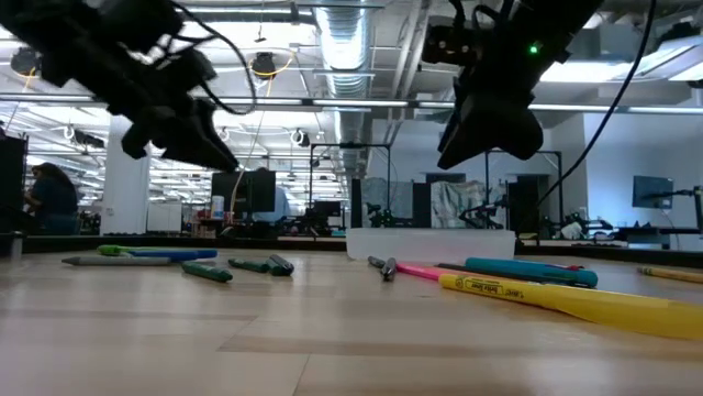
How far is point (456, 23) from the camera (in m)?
0.273
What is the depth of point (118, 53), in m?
0.391
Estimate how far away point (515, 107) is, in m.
0.272
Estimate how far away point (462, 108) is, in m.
0.287
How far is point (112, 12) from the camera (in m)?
0.381
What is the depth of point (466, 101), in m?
0.287
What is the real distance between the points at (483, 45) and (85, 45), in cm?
39.7
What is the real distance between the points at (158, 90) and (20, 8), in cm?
14.9
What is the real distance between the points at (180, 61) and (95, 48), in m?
0.087
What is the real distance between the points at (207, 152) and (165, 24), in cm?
15.2
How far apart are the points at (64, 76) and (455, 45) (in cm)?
41.4
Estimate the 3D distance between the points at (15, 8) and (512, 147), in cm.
49.2
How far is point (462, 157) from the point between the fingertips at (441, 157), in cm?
3.7
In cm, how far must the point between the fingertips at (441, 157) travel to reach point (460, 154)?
3.8
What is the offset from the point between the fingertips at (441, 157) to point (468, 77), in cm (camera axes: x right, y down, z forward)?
2.0, -7.7, -2.9
